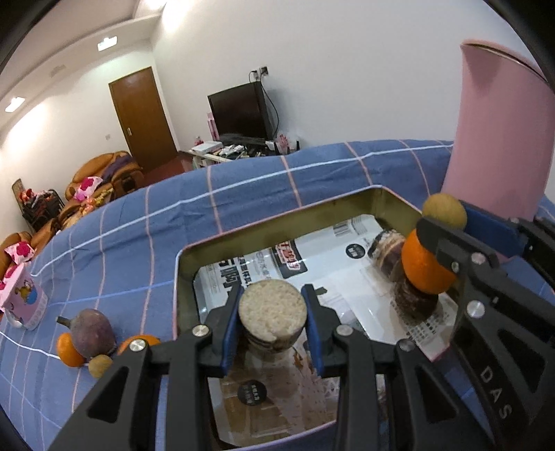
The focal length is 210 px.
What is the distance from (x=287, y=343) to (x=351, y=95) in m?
1.173

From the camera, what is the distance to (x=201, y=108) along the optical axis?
2.219m

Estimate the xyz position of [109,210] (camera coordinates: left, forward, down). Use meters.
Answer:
(0.238, 0.243, -0.040)

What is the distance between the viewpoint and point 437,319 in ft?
0.382

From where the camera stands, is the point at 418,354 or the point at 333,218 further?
the point at 333,218

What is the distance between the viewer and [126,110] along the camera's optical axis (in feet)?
8.889

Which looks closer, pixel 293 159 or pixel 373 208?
pixel 373 208

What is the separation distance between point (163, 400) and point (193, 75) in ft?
9.515

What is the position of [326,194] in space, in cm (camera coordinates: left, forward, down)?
(-6.0, 22.3, -4.7)

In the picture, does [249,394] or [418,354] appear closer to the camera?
[418,354]

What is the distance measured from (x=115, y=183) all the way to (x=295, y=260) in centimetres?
324.3

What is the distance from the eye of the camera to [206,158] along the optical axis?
1.765 metres

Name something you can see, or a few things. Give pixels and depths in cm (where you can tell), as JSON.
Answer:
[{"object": "blue checked cloth", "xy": [242, 194], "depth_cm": 22.8}, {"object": "small tan longan", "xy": [100, 365]}, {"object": "gold-lined tin", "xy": [347, 199], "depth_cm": 18.9}, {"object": "purple fruit", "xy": [92, 333]}, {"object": "round rice cake", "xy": [272, 309], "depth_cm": 9.6}]

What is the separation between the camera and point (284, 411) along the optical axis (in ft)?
0.324

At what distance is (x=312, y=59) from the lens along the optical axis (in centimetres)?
88.0

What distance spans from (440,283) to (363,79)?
3.582ft

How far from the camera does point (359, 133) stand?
97.3 centimetres

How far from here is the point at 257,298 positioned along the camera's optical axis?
0.100 meters
